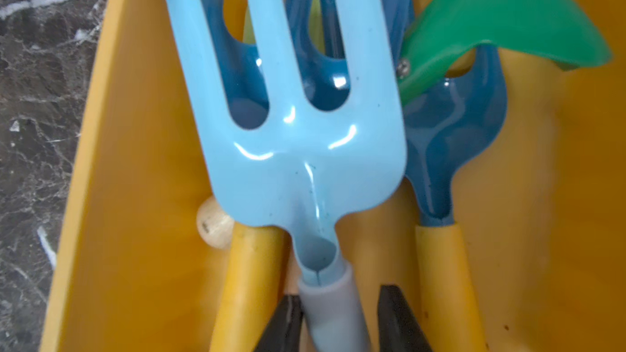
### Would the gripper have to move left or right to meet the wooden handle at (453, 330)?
right

